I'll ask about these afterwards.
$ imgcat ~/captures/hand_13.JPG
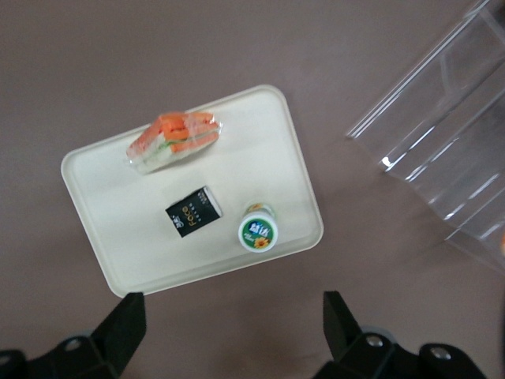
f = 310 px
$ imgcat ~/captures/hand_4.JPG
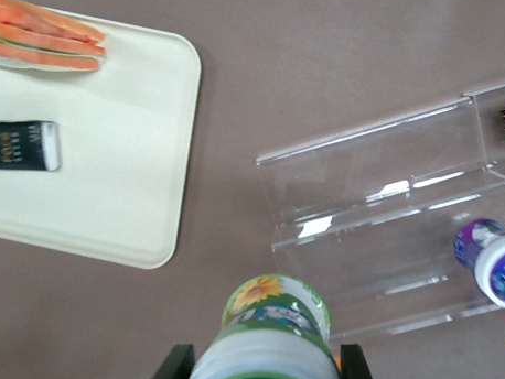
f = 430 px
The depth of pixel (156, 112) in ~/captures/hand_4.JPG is 49.2 cm.
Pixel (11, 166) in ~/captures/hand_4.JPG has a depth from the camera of 49.7 cm.
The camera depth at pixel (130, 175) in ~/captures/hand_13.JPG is 49.6 cm.
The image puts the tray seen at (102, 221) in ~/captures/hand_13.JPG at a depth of 51.3 cm.
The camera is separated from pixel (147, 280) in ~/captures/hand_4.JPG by 52.8 cm.
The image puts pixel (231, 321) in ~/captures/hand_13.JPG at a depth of 53.3 cm.
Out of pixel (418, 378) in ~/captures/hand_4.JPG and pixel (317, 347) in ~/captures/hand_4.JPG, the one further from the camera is pixel (418, 378) in ~/captures/hand_4.JPG.
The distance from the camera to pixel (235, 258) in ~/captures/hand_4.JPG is 50.7 cm.
